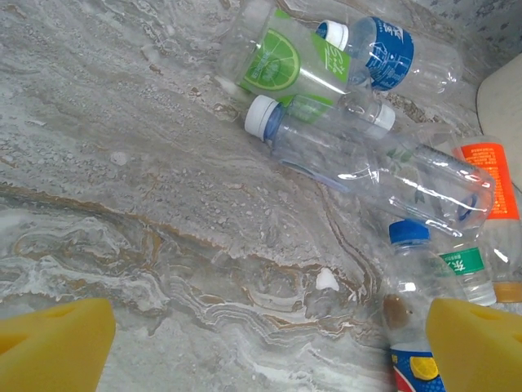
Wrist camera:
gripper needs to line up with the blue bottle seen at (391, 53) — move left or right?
right

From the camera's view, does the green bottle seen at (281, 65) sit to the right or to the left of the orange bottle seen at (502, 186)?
left

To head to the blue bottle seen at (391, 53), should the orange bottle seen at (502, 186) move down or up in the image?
up

